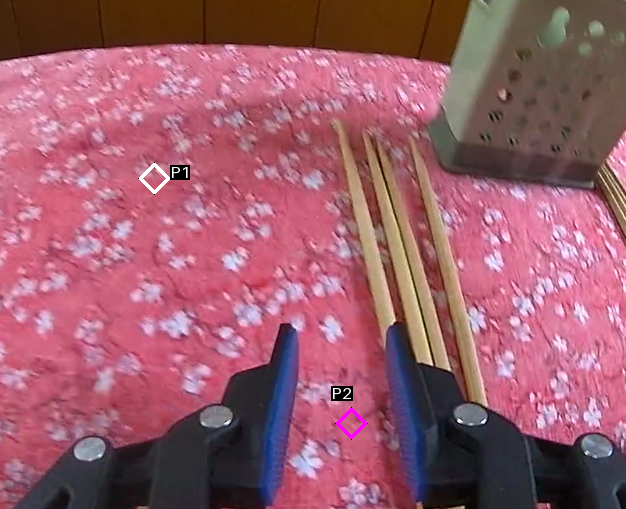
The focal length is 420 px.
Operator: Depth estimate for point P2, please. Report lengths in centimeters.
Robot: about 15.0 centimeters
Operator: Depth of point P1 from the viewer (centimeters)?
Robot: about 21.8 centimeters
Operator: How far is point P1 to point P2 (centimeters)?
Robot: about 16.1 centimeters
